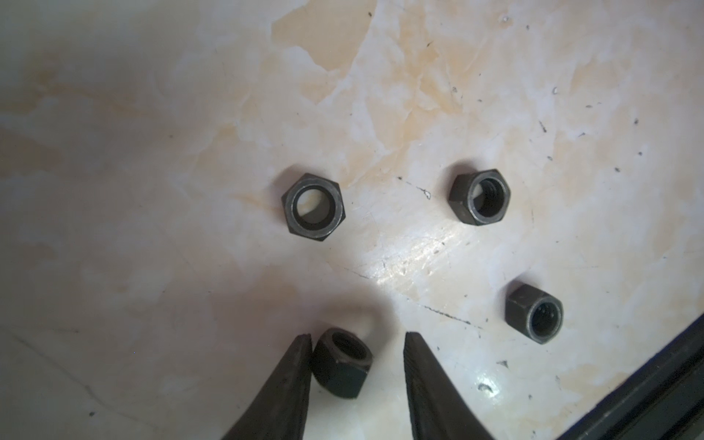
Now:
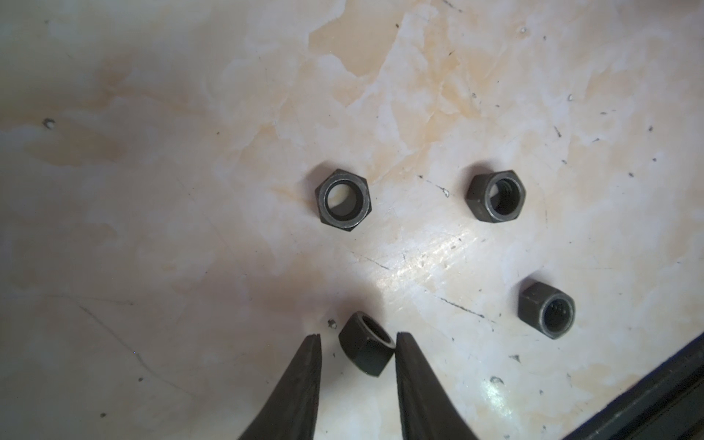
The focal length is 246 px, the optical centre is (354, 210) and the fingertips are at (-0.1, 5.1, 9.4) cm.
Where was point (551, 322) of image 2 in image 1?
[539, 326]
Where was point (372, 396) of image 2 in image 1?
[354, 413]
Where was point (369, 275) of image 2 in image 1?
[347, 286]
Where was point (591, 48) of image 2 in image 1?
[576, 38]
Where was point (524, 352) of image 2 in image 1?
[512, 357]
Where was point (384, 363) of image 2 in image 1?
[361, 383]
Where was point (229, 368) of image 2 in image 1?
[194, 395]
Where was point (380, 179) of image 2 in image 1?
[356, 182]
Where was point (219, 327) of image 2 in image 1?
[180, 350]
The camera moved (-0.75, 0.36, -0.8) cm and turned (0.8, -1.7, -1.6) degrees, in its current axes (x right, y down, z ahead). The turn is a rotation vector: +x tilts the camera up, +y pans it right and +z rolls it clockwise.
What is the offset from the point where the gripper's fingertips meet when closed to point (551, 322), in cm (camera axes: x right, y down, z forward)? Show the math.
Match in image 1: (539, 326)
Lens distortion: small
With the camera's turn undone = (539, 326) rotated by (-0.8, 1.7, 1.6) degrees = (549, 338)
Parallax in y = 338 - 322 = 16 px
Pixels from centre = 338 - 210 = 128 px
Depth = (focal length · move down - pixels from centre · move ahead) / parallax = (246 · 0.36 - 128 · (-0.8)) / 16 = (88.56 - (-102.4)) / 16 = 190.96 / 16 = 11.9 cm
Right of the camera ≈ 9.6 cm
Down from the camera ≈ 5.1 cm
From the fingertips = (right, down, depth) - fingertips = (9.6, 5.1, 11.9) - (-0.1, 5.1, 9.4) = (9.7, 0.0, 2.5) cm
Would closing now pinch that exact spot? no
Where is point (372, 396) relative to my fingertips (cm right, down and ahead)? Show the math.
Match in image 1: (354, 413)
Lens distortion: small
With the camera's turn undone = (354, 413) rotated by (-0.8, 1.7, 1.6) degrees = (356, 419)
Parallax in y = 419 - 396 = 23 px
Pixels from centre = 419 - 210 = 209 px
Depth = (focal length · move down - pixels from centre · move ahead) / parallax = (246 · 0.36 - 209 · (-0.8)) / 23 = (88.56 - (-167.2)) / 23 = 255.76 / 23 = 11.1 cm
Right of the camera ≈ 0.8 cm
Down from the camera ≈ 7.9 cm
From the fingertips = (right, down, depth) - fingertips = (0.8, 7.9, 11.1) - (-0.1, 5.1, 9.4) = (0.9, 2.8, 1.7) cm
Would closing now pinch that exact spot? no
